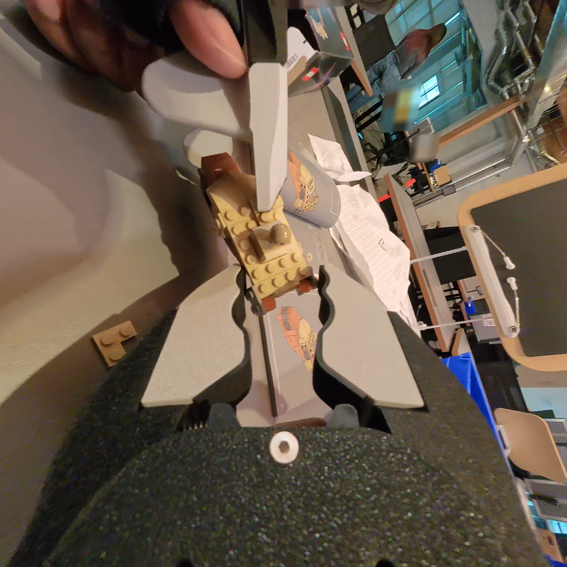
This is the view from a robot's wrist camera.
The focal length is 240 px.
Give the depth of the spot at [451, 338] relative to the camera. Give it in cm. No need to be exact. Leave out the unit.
173

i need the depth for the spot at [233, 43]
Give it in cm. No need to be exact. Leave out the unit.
9

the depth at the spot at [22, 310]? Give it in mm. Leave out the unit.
94

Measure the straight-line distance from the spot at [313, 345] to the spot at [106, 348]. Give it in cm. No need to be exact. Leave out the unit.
16

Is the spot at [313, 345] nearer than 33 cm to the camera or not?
yes

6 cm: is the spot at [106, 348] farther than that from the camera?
yes

